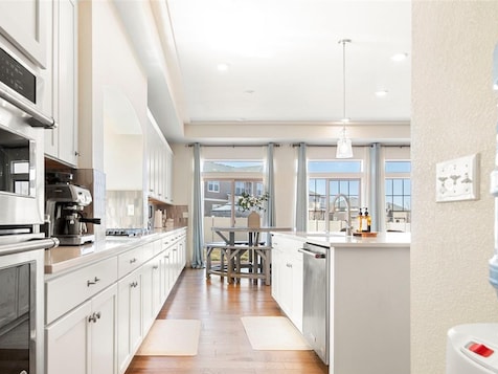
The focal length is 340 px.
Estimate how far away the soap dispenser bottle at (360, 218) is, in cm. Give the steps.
Edges: (361, 208), (359, 232)
Actual span ~ 23.1 cm
Span in the image = sqrt((361 - 359)**2 + (232 - 208)**2) = 24 px
Distance = focal length * actual span / span in the image = 340 * 23.1 / 24 = 327.3 cm
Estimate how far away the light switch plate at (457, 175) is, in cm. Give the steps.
Edges: (457, 157), (457, 201)
Actual span ~ 12.1 cm
Span in the image = 201 - 157 = 44 px
Distance = focal length * actual span / span in the image = 340 * 12.1 / 44 = 93.5 cm
